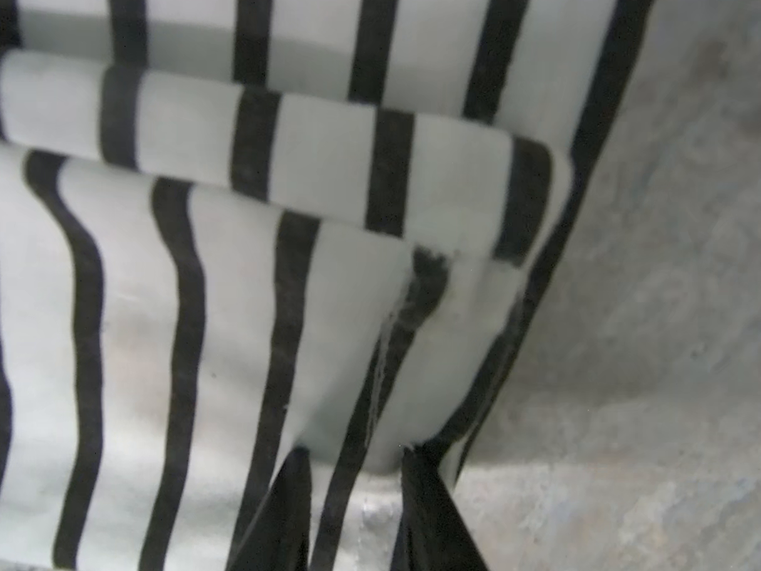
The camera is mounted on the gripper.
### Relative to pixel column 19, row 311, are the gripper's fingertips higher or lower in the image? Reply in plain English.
In the image, the gripper's fingertips appear lower than pixel column 19, row 311.

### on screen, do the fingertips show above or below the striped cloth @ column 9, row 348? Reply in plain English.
The fingertips appear below the striped cloth @ column 9, row 348 in the picture.

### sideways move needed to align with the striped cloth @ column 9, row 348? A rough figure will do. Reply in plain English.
7 centimeters left, more or less.

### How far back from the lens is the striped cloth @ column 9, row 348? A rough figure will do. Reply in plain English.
Somewhere near 9 centimeters.

